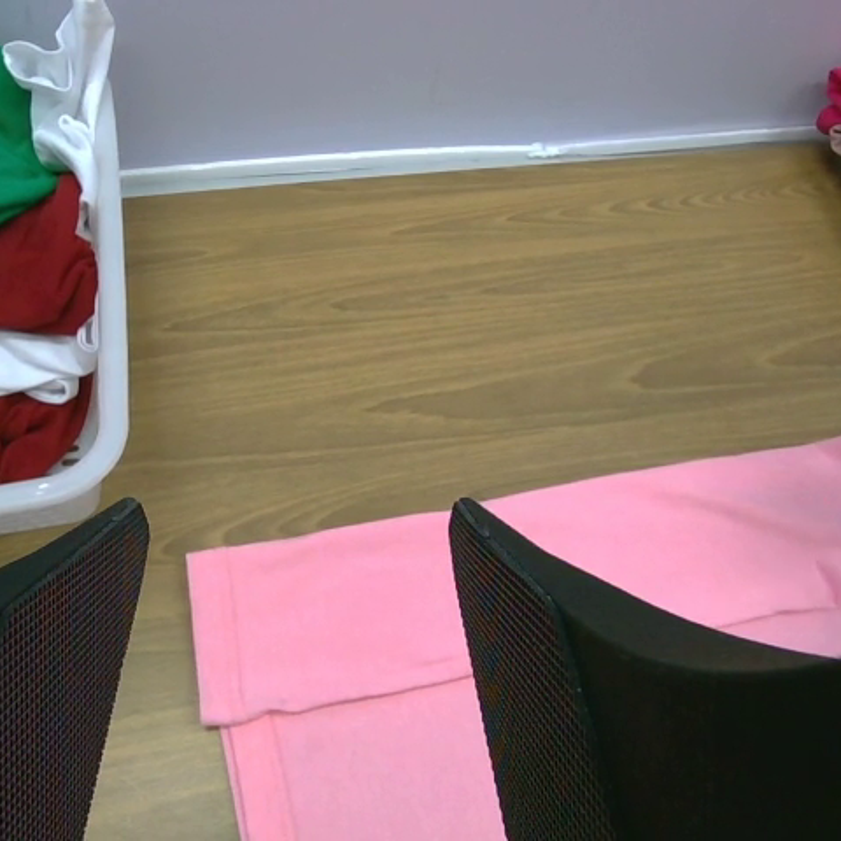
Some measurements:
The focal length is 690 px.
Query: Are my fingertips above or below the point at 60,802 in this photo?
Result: above
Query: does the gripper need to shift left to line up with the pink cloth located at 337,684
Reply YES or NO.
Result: NO
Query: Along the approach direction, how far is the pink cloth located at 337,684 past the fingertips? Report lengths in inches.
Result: 1.9 inches
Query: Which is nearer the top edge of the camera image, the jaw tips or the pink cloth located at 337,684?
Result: the jaw tips
